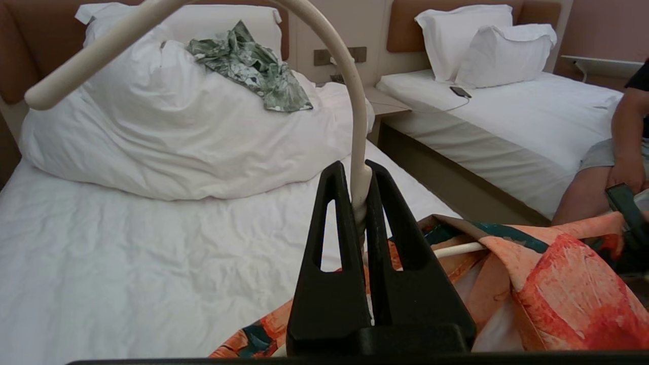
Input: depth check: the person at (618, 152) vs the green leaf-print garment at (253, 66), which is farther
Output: person
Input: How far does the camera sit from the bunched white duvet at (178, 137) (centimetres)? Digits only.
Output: 88.1
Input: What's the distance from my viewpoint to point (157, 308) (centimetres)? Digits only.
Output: 64.2
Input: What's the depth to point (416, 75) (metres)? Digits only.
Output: 2.057
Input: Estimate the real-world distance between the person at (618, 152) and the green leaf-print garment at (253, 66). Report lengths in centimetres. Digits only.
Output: 122.0
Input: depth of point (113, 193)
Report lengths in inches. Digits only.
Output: 36.6
